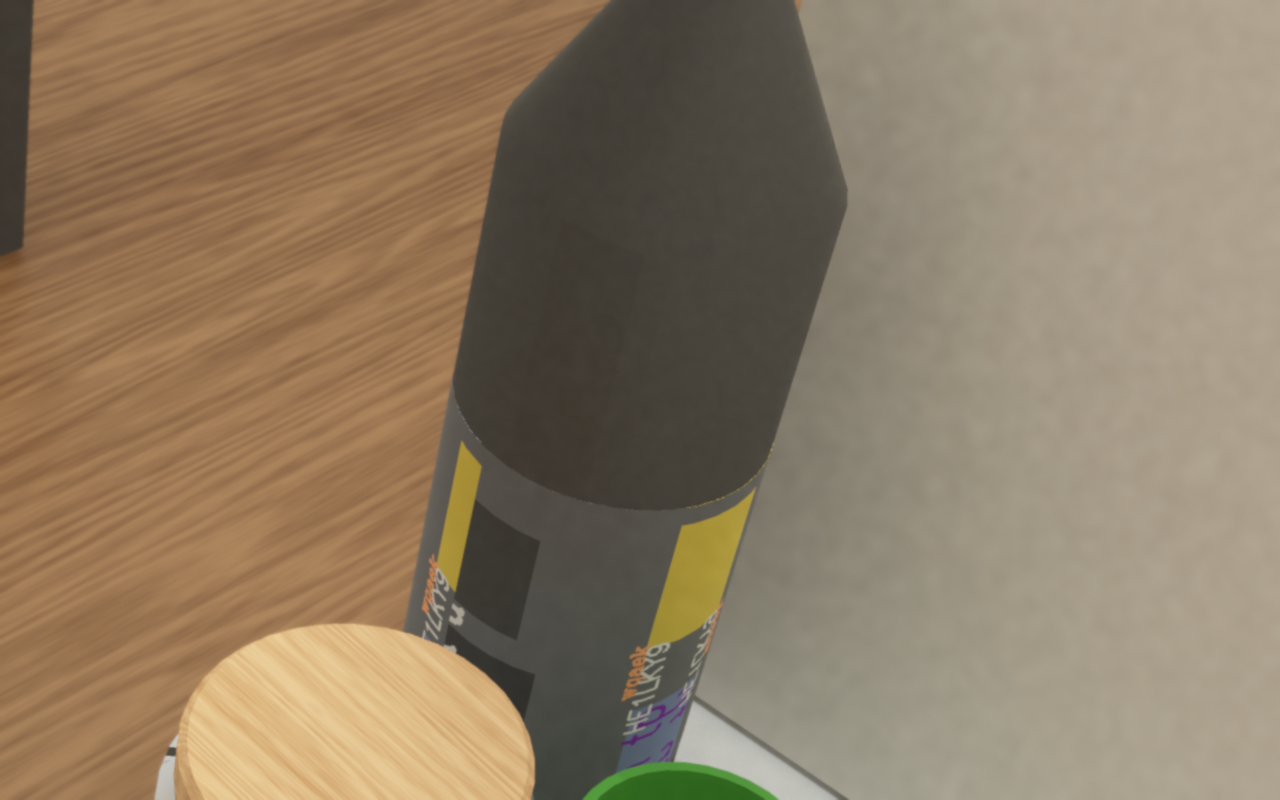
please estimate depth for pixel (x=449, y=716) 20.7 in
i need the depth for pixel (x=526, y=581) 23.2 in
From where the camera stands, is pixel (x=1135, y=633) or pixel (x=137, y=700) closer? pixel (x=1135, y=633)
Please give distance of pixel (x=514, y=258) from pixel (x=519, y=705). 5.4 in
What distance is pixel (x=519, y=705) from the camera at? 24.2 in
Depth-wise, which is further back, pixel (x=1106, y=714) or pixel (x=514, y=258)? pixel (x=1106, y=714)
